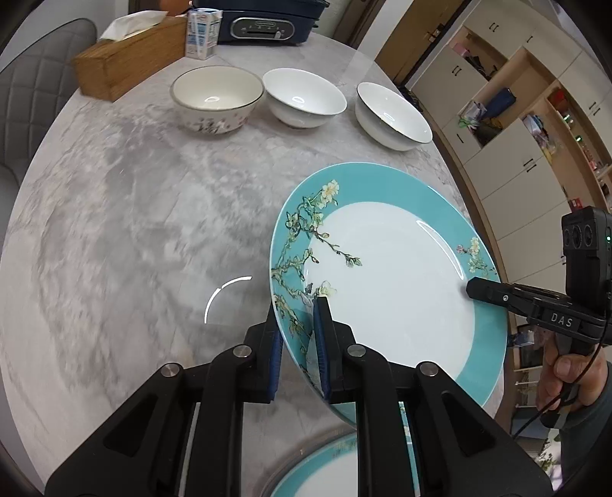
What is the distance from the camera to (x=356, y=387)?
0.212 feet

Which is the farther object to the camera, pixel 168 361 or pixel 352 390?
pixel 168 361

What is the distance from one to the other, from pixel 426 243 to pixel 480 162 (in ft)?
9.32

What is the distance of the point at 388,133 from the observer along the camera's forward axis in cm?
35.3

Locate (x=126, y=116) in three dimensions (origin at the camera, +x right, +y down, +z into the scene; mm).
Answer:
(-284, -210, 250)

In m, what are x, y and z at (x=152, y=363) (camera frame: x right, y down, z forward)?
(-0.145, 0.110, 0.171)

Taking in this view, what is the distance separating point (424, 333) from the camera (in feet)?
0.55

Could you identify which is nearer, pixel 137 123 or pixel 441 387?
pixel 441 387

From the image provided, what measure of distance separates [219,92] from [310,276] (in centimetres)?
31.5

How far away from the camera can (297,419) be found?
0.646ft

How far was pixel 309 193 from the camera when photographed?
14.7 cm

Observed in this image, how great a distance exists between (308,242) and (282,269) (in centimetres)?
3.5

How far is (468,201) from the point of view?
83.26 inches

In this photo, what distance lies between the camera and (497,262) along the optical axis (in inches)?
76.74

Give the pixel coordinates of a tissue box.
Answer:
(129,63)

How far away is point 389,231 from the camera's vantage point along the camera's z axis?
18.8 cm

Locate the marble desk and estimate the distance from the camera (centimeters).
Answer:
[126, 237], 20.2 centimeters

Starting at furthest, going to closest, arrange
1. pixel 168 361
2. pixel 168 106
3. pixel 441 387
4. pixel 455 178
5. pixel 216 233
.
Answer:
pixel 455 178 → pixel 168 106 → pixel 216 233 → pixel 168 361 → pixel 441 387

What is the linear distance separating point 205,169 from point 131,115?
0.19 m
